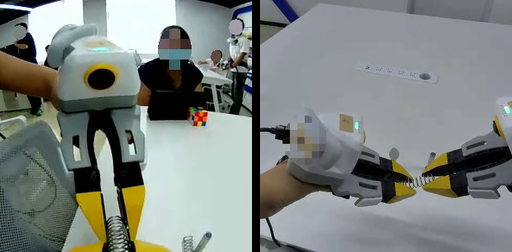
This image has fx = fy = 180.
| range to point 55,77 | 243mm |
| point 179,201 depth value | 317mm |
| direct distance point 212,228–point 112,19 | 4868mm |
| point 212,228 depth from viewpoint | 253mm |
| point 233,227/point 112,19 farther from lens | point 112,19 |
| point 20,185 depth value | 251mm |
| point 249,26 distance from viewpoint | 2796mm |
